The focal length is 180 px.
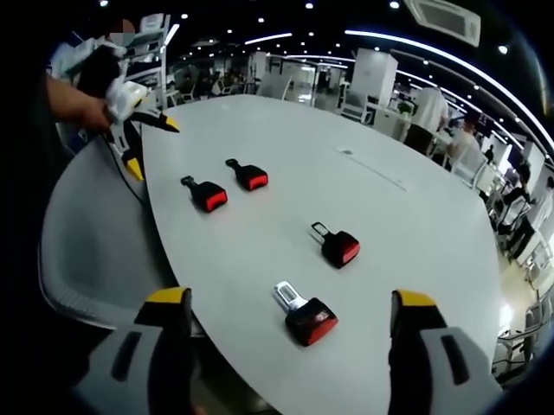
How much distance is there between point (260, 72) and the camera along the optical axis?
160.57 inches

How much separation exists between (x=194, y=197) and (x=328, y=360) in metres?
0.355

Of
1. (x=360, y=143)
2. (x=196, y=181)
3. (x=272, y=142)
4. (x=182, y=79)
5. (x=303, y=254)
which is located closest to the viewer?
(x=303, y=254)

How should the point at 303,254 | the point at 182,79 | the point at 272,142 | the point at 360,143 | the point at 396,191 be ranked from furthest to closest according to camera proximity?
the point at 182,79 → the point at 360,143 → the point at 272,142 → the point at 396,191 → the point at 303,254

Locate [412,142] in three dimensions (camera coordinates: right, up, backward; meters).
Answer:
(2.096, 1.140, -2.267)

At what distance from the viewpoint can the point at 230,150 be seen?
20.93 inches

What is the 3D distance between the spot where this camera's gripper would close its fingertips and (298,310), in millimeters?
87

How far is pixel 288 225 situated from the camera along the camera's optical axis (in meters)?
0.323

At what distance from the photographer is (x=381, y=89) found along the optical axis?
3.384 meters

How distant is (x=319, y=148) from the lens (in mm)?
603

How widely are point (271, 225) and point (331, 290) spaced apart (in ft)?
0.492

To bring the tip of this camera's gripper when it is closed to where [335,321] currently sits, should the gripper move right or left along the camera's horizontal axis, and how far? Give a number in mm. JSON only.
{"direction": "right", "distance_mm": 58}

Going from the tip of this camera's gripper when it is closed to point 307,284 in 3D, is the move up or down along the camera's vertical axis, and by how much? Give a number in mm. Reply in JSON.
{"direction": "down", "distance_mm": 39}

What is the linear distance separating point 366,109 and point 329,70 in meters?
2.777

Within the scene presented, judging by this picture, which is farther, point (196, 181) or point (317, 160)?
point (317, 160)

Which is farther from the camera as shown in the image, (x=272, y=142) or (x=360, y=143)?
(x=360, y=143)

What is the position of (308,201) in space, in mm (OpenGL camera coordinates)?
(53, 22, -376)

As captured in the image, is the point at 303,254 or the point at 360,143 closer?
the point at 303,254

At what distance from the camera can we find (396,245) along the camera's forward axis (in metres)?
0.303

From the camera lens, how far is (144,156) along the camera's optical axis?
0.504m

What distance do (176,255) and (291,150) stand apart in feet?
1.501

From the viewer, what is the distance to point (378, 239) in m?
0.312

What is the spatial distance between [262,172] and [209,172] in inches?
5.88

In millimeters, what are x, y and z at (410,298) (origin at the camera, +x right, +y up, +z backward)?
(75, -51, -80)

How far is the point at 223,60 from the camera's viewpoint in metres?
3.722

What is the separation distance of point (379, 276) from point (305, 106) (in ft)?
4.422

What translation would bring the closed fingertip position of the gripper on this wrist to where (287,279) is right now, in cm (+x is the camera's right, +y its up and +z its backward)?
(0.3, -3.2, -12.0)
